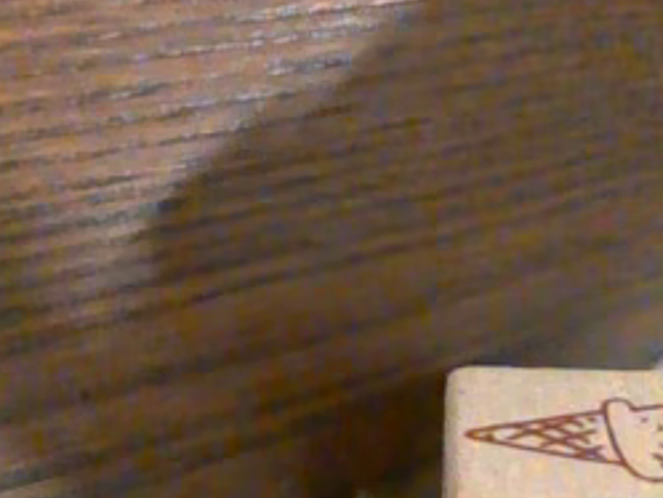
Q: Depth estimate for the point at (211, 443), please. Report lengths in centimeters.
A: The depth is 8.6 cm.
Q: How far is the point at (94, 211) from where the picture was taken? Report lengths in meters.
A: Close to 0.075 m.
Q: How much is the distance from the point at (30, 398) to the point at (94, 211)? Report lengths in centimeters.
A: Best guess: 1.8 cm.
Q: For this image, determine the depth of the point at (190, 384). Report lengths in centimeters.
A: Roughly 8.3 cm from the viewpoint.
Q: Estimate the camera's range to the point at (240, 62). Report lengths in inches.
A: Approximately 3.0 in.
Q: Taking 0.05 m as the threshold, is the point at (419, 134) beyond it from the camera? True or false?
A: True
